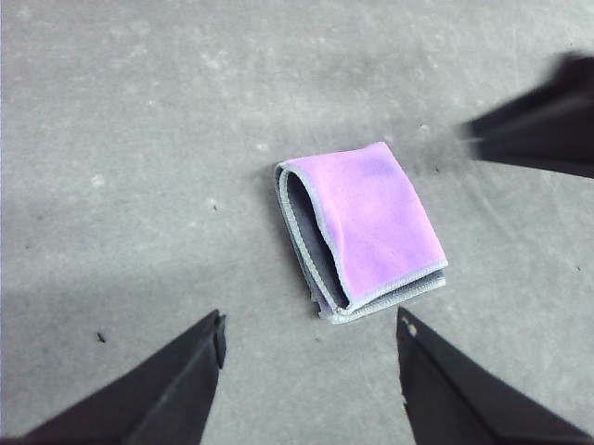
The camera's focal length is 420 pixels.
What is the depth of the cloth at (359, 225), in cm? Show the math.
Physical span ~ 13.2 cm
Edges: (334, 153), (388, 306)
Span in the image = sqrt((388 - 334)**2 + (306 - 153)**2) = 162 px
Distance = focal length * physical span / span in the image = 420 * 13.2 / 162 = 34.2 cm
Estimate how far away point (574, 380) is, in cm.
36.4
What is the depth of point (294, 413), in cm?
27.9
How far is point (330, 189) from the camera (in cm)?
33.3
